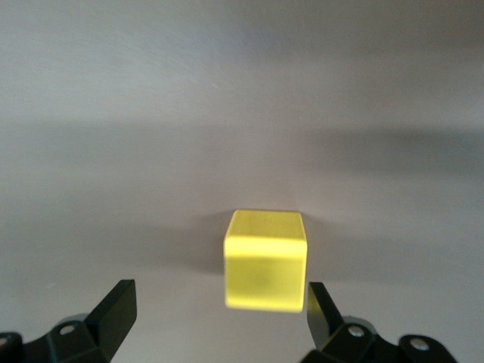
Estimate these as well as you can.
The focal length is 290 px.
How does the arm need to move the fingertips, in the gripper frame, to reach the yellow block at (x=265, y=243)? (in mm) Right: 24 mm, up: 20 mm, forward: 18 mm.
